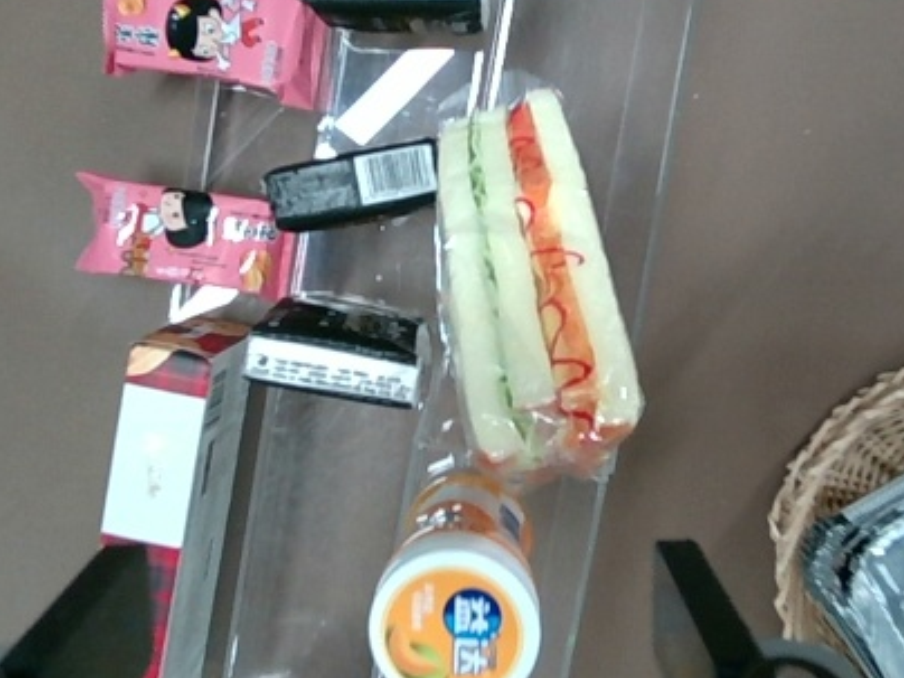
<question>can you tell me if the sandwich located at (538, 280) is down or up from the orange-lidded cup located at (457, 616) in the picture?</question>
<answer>Up</answer>
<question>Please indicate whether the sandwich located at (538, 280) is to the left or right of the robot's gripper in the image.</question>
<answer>Right</answer>
